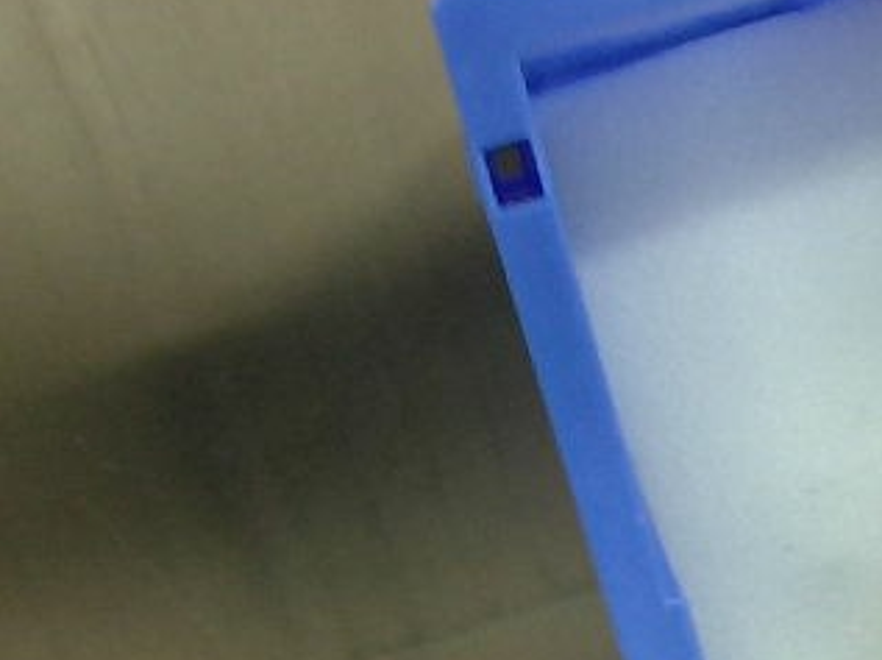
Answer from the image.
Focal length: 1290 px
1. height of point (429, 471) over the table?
0.0 cm
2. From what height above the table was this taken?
36.2 cm
